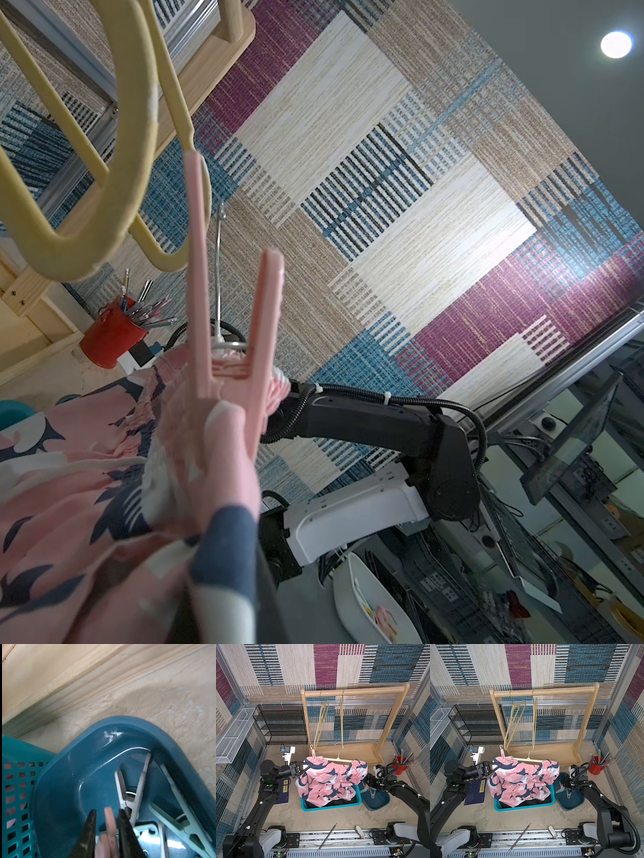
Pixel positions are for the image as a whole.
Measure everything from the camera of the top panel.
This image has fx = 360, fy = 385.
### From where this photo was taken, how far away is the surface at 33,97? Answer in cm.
Approximately 49.4 centimeters.

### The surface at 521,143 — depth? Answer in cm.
Approximately 75.8 centimeters.

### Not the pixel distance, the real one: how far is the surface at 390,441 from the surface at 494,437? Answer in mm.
Approximately 409 millimeters.

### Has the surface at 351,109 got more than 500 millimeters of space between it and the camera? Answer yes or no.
Yes.

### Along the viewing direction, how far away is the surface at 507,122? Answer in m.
Approximately 0.748 meters.

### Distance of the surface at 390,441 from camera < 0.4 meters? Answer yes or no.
No.

